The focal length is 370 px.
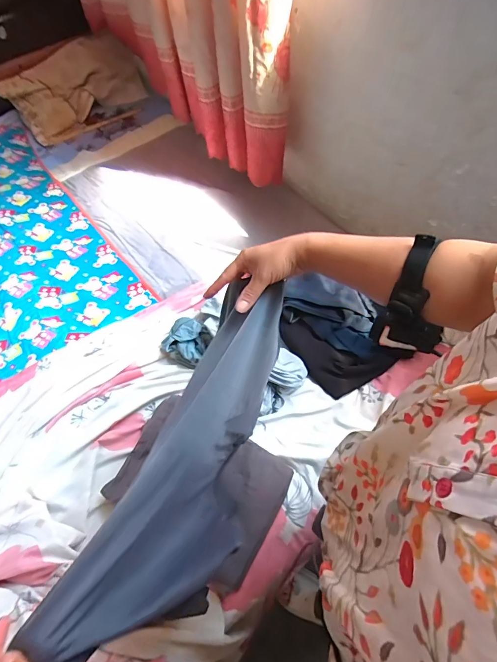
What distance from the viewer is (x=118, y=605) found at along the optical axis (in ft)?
1.238

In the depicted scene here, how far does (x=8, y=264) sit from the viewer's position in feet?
3.612

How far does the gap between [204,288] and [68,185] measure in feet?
2.274

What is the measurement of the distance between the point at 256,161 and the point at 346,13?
414 mm

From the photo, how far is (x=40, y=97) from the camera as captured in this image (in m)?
1.470

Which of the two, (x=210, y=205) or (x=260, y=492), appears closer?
(x=260, y=492)

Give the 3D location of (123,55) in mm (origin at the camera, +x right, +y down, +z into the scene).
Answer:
(-515, -1136, 1482)

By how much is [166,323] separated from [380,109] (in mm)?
731

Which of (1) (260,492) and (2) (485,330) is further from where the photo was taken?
(1) (260,492)

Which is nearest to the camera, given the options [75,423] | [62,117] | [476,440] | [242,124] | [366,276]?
[476,440]

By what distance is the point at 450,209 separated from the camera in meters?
0.849

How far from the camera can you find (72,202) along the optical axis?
1241 mm

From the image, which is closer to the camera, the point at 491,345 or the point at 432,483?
the point at 432,483

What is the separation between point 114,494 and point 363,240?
662 millimetres

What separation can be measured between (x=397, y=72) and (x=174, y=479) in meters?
0.885

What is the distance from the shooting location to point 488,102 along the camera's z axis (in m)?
0.668

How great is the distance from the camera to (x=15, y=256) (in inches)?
43.97

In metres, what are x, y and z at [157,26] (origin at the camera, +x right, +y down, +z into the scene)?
(-0.269, -0.897, 1.062)

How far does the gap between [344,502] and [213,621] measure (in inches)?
19.88

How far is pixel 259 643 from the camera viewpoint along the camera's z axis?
1.031 meters

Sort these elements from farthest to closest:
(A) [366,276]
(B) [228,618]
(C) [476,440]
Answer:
(B) [228,618] → (A) [366,276] → (C) [476,440]

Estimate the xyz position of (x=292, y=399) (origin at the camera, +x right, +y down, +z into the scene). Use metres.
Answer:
(0.104, 0.164, 0.877)

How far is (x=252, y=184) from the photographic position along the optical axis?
1.162 m
